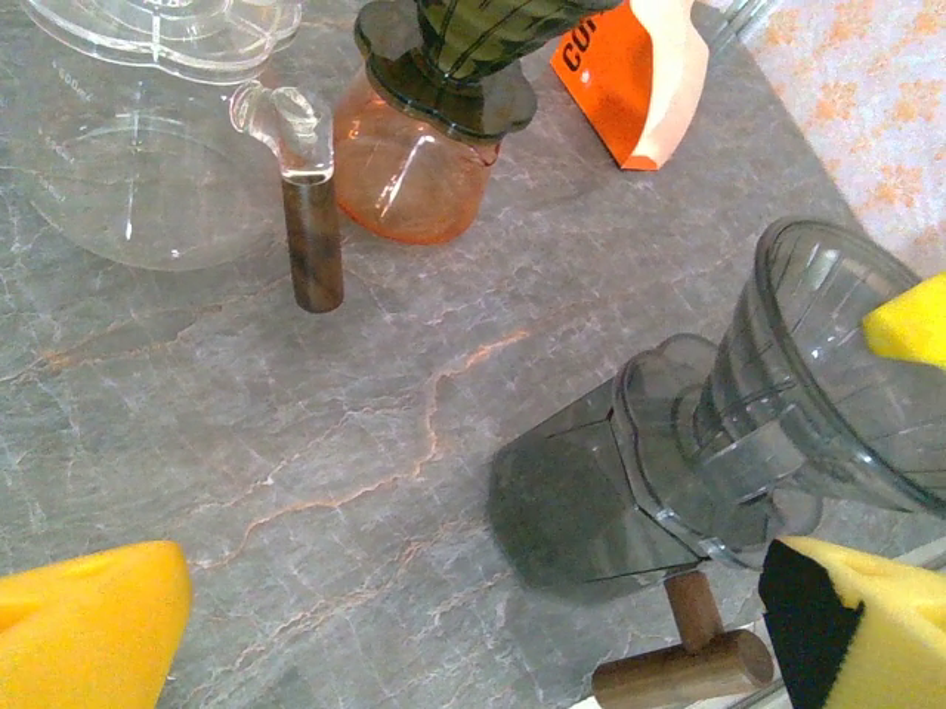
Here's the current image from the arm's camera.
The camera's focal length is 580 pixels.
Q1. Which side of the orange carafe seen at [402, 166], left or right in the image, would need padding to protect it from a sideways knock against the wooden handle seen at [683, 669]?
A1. Right

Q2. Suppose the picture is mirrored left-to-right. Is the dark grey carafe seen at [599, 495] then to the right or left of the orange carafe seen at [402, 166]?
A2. Left

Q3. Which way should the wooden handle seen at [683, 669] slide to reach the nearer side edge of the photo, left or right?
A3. Right

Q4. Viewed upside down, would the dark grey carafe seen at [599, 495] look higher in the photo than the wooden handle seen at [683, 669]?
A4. No

